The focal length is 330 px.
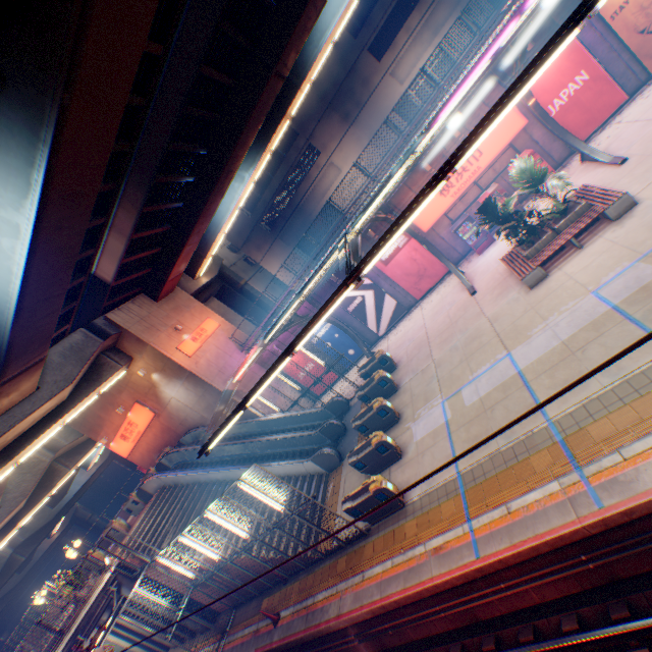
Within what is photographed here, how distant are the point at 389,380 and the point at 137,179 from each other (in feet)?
51.2

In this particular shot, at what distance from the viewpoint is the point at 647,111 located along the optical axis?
43.3ft

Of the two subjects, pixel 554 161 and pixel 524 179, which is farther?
pixel 554 161

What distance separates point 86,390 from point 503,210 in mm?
22337

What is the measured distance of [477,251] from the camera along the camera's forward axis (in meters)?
17.7

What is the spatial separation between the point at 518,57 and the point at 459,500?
14.8 m

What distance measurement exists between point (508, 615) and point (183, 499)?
16179 millimetres

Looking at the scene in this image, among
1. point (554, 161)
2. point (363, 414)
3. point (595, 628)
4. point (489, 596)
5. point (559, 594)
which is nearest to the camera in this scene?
point (595, 628)

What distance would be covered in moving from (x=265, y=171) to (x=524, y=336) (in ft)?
117

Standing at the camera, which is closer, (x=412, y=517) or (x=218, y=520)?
(x=412, y=517)

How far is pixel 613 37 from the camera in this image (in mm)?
13734

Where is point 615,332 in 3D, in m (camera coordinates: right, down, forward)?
(7.51, 0.17, 8.45)

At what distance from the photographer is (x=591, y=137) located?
15406 mm

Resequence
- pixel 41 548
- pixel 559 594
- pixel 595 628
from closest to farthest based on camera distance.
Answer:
1. pixel 595 628
2. pixel 559 594
3. pixel 41 548

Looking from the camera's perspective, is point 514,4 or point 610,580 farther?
point 514,4

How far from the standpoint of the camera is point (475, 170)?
1664 cm

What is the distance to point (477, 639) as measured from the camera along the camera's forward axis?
7953 millimetres

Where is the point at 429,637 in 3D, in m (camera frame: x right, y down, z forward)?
(2.88, 8.66, 9.07)

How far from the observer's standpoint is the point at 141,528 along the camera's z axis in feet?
56.5

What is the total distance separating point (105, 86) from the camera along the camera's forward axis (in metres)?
8.02

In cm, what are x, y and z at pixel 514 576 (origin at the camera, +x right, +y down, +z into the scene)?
(440, 583, 760)

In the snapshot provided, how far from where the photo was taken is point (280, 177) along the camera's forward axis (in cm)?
3806

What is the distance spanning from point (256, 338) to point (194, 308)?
1248 centimetres
